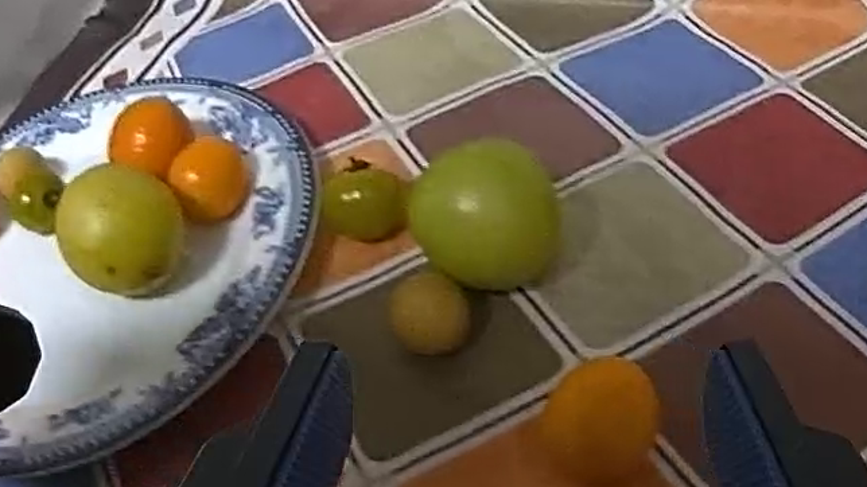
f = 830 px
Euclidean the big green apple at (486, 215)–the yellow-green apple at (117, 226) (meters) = 0.132
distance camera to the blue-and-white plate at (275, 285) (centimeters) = 27.5
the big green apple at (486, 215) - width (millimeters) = 50
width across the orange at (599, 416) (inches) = 1.3
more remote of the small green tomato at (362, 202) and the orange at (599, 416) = small green tomato
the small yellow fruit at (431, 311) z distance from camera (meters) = 0.254
